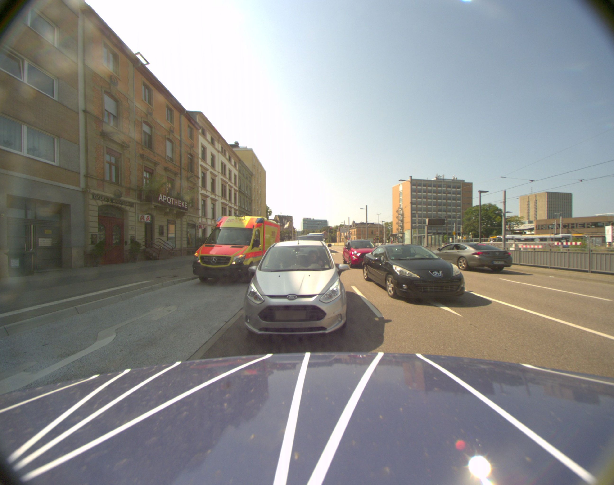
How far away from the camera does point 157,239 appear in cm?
1856

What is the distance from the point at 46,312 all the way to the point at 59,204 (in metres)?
11.0

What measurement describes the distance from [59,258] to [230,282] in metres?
12.0

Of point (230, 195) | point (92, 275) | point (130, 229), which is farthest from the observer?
point (230, 195)

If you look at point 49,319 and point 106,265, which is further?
point 106,265

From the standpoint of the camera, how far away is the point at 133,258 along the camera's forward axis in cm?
1560

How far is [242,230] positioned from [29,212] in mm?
11307

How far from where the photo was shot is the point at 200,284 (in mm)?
7882

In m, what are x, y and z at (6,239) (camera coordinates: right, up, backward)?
(-13.28, 0.22, -9.48)

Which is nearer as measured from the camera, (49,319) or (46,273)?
(49,319)

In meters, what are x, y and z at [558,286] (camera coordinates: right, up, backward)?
(9.04, -1.48, -7.78)

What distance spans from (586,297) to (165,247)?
2411cm

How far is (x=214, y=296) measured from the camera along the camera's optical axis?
659 centimetres

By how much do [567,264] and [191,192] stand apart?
26135 millimetres

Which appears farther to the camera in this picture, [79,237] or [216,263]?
[79,237]

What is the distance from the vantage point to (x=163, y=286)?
23.0 feet

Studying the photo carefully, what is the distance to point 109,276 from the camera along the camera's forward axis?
10.2 meters

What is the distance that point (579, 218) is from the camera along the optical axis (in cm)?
5570

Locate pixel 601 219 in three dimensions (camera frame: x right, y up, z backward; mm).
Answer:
(72649, 6272, -53339)

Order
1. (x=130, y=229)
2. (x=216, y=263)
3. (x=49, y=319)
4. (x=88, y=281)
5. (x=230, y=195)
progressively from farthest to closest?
(x=230, y=195)
(x=130, y=229)
(x=88, y=281)
(x=216, y=263)
(x=49, y=319)

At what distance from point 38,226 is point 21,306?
31.1 feet

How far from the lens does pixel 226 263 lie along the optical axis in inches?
284

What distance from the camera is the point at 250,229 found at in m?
8.79
